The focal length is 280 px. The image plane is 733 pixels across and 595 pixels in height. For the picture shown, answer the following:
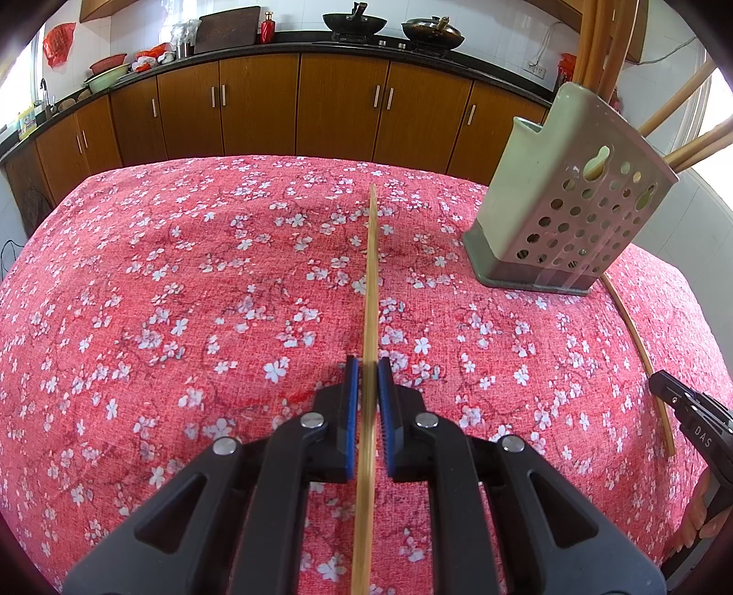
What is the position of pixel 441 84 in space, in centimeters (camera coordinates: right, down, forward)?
(32.9, -92.1, 92.0)

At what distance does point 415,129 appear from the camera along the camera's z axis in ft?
3.626

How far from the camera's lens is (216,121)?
3.300 ft

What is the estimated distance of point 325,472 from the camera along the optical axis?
0.203 ft

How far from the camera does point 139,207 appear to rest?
0.181 m

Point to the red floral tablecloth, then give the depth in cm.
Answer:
(160, 298), 13.2 cm

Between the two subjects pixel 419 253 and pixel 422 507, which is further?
pixel 419 253

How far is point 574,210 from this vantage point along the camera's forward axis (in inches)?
5.02

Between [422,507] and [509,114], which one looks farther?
[509,114]

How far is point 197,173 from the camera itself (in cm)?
22.1

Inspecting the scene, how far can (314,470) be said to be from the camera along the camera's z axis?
6.2 cm

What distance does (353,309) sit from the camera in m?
0.148

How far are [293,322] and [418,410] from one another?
79 millimetres

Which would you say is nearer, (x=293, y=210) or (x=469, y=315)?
(x=469, y=315)

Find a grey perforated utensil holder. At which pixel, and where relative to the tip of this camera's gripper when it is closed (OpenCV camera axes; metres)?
(563, 215), offset (0.118, -0.084, 0.001)

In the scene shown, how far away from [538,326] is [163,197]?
315 mm

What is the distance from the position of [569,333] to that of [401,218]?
0.152m

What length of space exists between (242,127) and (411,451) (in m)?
1.429

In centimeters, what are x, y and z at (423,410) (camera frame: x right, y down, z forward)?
(1.9, 3.6, 8.4)

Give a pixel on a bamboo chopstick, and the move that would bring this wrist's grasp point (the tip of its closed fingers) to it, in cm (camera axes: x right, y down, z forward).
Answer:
(372, 275), offset (0.4, -4.8, 2.7)
